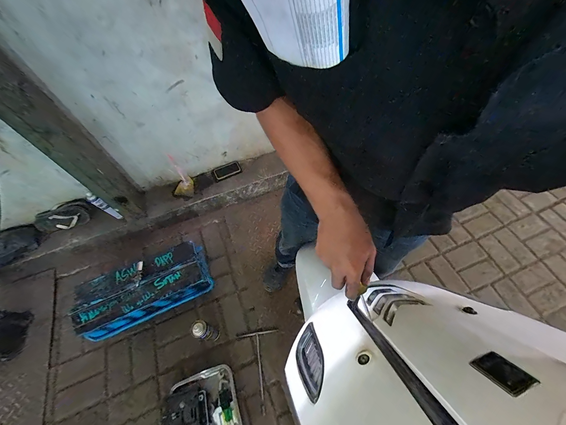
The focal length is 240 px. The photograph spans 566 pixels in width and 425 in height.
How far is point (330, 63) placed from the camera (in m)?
0.167

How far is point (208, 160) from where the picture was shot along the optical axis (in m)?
1.332

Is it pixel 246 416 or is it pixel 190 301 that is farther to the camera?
pixel 190 301

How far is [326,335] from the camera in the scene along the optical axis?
49.2 centimetres

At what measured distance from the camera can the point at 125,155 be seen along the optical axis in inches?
43.27

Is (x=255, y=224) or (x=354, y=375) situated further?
(x=255, y=224)

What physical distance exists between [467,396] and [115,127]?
128.8 cm

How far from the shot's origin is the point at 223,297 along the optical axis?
1.217 m

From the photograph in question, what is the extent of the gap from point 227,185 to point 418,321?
1.230 m

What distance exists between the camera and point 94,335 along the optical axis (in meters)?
1.029

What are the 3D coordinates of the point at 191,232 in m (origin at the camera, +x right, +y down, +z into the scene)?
(-0.539, 0.117, 1.402)

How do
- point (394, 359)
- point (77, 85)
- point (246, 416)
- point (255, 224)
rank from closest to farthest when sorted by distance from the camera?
1. point (394, 359)
2. point (77, 85)
3. point (246, 416)
4. point (255, 224)

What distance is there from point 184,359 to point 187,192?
82.8cm

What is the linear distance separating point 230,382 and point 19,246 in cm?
122.5

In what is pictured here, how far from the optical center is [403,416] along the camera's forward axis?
26.9 cm

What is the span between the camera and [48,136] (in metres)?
0.834

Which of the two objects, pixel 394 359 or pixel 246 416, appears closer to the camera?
pixel 394 359

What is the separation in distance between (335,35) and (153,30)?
38.95 inches

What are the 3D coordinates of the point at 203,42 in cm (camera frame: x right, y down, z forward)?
(-29.4, -63.0, 88.1)

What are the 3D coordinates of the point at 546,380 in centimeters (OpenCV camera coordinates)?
(24.8, 15.8, 22.4)

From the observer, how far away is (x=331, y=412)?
31.8 centimetres

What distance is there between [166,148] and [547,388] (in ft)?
4.760

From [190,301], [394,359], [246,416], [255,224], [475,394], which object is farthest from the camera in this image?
[255,224]
